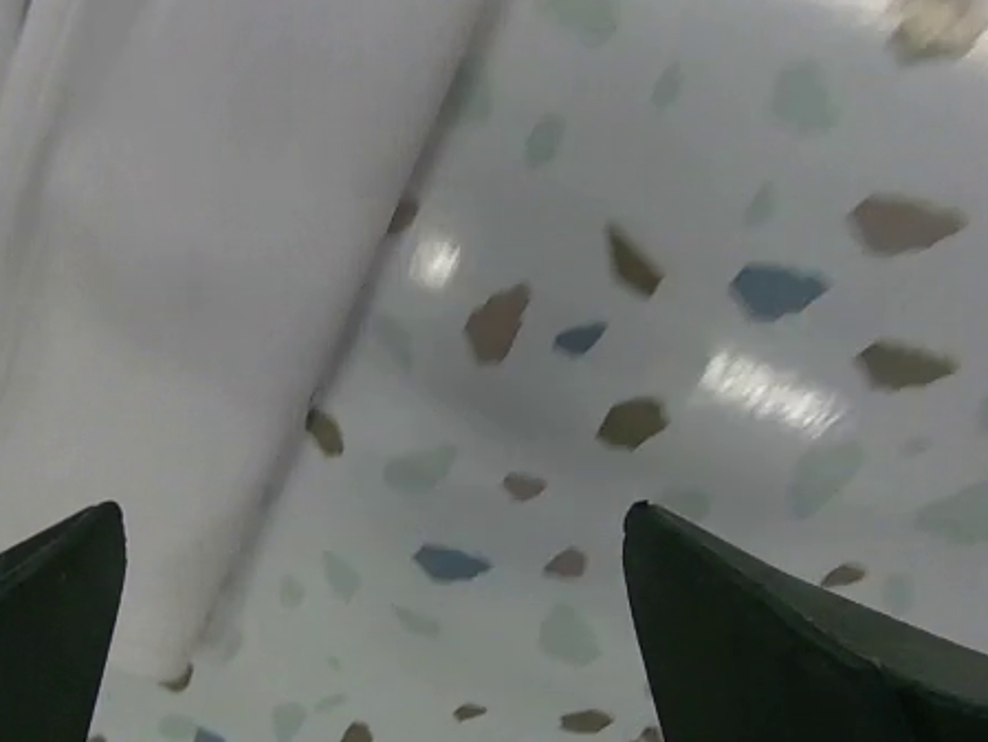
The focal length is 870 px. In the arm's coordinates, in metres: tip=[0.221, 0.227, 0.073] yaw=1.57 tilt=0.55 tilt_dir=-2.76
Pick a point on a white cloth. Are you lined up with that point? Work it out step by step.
White cloth: pixel (238, 56)
Spot straight below the gripper: (436, 400)
Error right in the image ≈ -0.044 m
Error up in the image ≈ 0.077 m
Image right, in the arm's axes = (cos(yaw), sin(yaw)) = (cos(1.57), sin(1.57)) = (0.001, 1.000)
Image up, in the arm's axes = (-sin(yaw), cos(yaw)) = (-1.000, 0.001)
Move = error right × image right + error up × image up = -0.044 × (0.001, 1.000) + 0.077 × (-1.000, 0.001) = (-0.077, -0.044) m
New position = tip + move = (0.221, 0.227) + (-0.077, -0.044) = (0.144, 0.183) m
Length of the move = √((-0.077)² + (-0.044)²) = 0.089 m
Lined up (within 0.02 m)? 0.089 ≥ 0.02, so no
